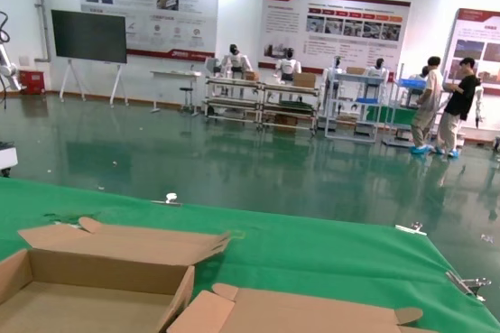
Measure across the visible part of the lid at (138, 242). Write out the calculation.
Physical size ~ 31.1 cm
Edge pixels: (26, 230), (221, 251)
Size in the image = sqrt((221 - 26)**2 + (251 - 230)**2) = 196 px
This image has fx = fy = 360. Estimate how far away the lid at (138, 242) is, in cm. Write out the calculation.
Depth = focal length * physical size / size in the image = 360 * 31.1 / 196 = 57.1 cm
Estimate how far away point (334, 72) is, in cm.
581.4
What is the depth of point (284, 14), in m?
6.040
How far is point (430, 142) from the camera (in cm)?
569.4
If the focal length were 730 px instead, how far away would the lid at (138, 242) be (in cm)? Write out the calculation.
Depth = focal length * physical size / size in the image = 730 * 31.1 / 196 = 115.8 cm
